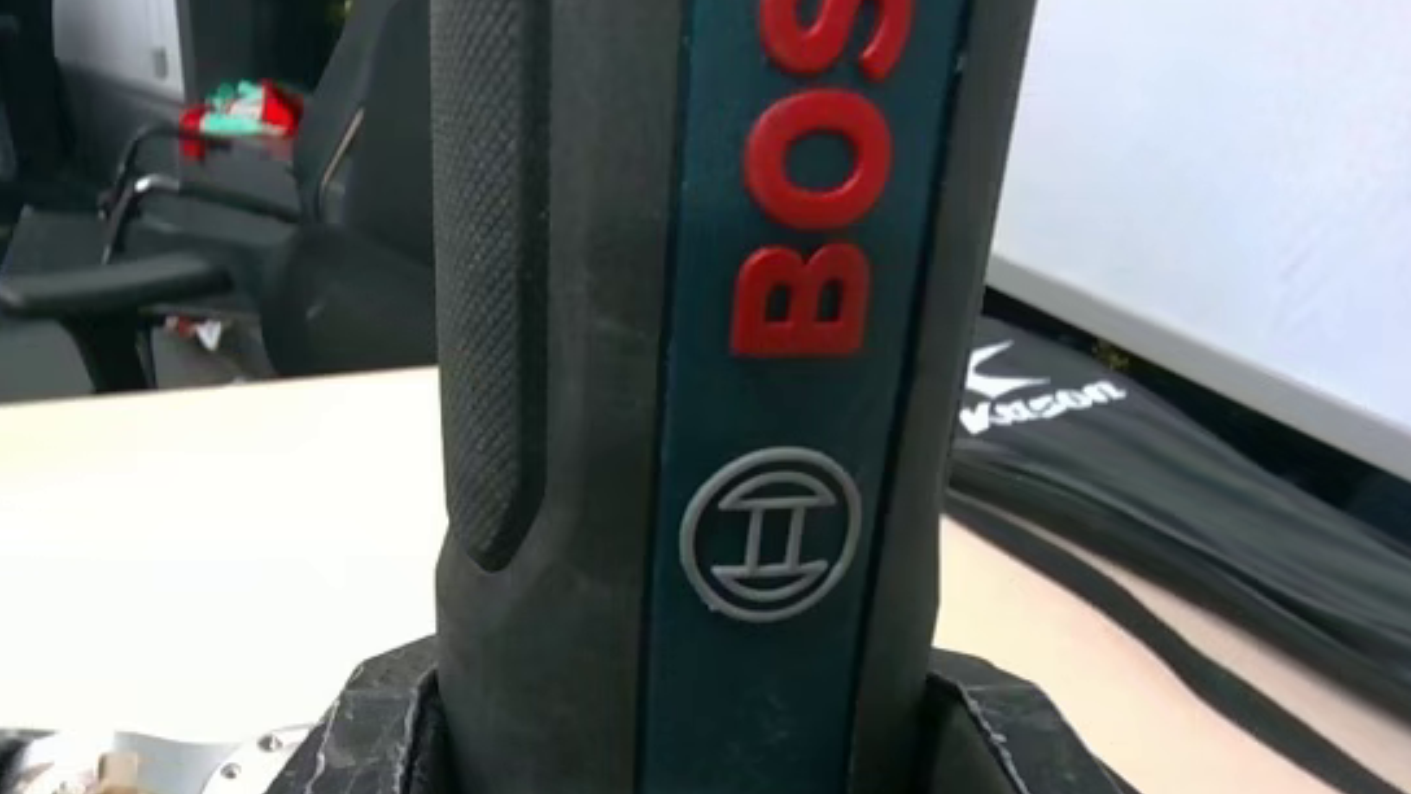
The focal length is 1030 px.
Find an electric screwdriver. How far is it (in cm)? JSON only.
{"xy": [717, 146], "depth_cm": 5.6}
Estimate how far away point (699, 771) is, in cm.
6.9
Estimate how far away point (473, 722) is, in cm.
7.3
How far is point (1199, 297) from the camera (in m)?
0.786
